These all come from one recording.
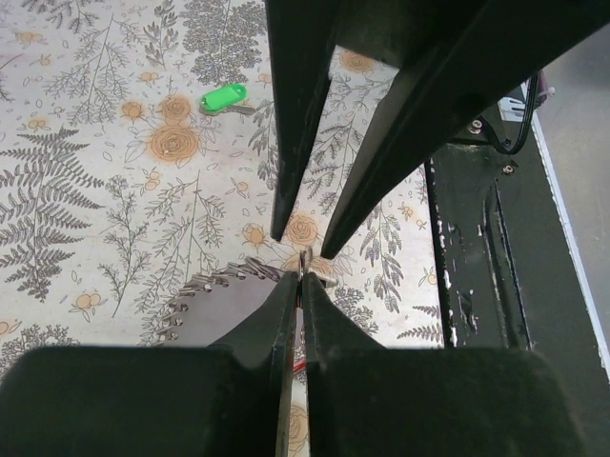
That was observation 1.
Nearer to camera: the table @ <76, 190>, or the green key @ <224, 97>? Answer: The table
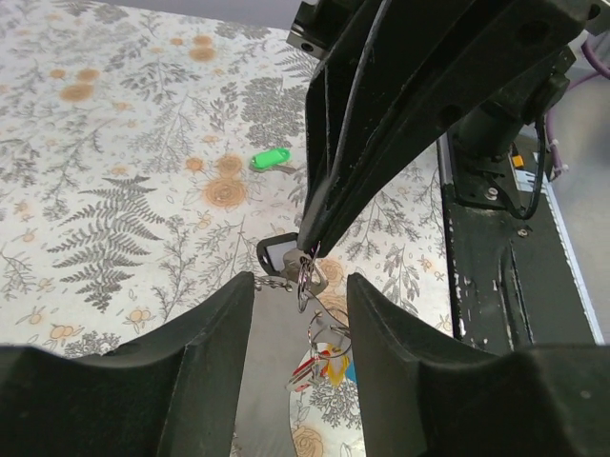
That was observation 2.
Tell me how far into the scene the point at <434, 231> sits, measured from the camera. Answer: ~15.1 inches
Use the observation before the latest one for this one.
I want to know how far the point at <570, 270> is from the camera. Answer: ~12.4 inches
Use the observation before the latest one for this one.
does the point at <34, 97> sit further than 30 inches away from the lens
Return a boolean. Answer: False
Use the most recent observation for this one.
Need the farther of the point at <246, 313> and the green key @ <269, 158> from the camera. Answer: The green key @ <269, 158>
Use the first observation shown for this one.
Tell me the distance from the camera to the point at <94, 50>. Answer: ~14.5 inches
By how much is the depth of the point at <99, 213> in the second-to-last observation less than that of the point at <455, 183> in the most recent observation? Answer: 4.9 inches
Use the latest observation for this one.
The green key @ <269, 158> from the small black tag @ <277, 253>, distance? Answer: ~10.3 inches
